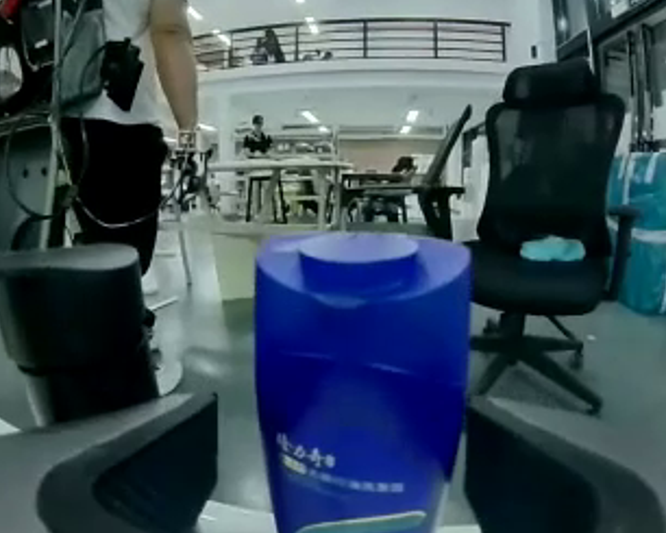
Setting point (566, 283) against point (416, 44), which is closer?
point (566, 283)

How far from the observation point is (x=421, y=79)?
15.651 feet

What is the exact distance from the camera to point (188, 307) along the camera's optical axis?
5.645 feet

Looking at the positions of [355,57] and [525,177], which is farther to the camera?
[355,57]

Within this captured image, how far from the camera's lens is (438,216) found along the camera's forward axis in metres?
1.092

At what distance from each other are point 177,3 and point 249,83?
17.392 feet

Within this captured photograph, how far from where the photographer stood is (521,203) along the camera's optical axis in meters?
1.052

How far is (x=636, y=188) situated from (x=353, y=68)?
465.7cm

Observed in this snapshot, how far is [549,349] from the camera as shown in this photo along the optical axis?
3.323 feet

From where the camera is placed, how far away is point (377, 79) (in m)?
4.882

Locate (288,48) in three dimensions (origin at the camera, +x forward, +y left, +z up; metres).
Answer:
(5.183, 0.829, 3.917)

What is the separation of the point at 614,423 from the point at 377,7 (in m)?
6.251

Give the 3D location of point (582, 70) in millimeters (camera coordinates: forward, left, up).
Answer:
(846, -858, 656)

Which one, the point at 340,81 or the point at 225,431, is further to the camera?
the point at 340,81

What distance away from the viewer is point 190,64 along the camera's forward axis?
0.710 meters

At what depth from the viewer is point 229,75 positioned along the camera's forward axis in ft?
16.655

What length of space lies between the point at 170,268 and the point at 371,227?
1.737 m
